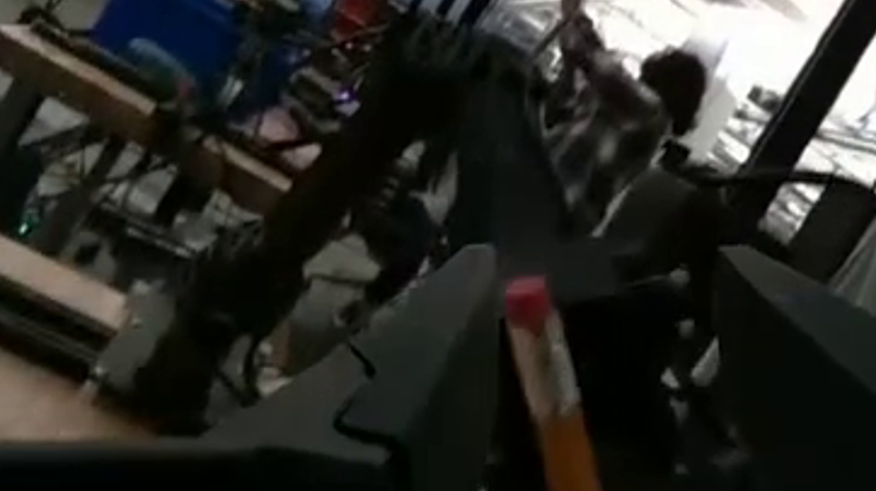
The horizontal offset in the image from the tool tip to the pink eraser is 0.013 m left.
